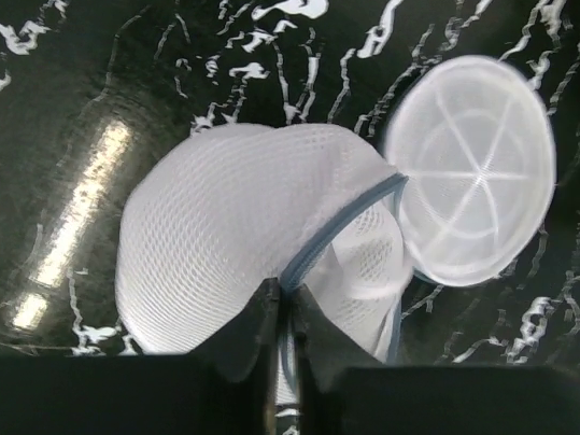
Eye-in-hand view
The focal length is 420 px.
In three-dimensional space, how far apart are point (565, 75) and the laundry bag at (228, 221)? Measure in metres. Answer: Approx. 0.302 m.
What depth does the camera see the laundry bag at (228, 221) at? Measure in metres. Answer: Approx. 0.174 m.
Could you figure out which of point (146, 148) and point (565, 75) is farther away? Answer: Point (565, 75).
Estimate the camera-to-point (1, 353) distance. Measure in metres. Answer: Approx. 0.259 m.
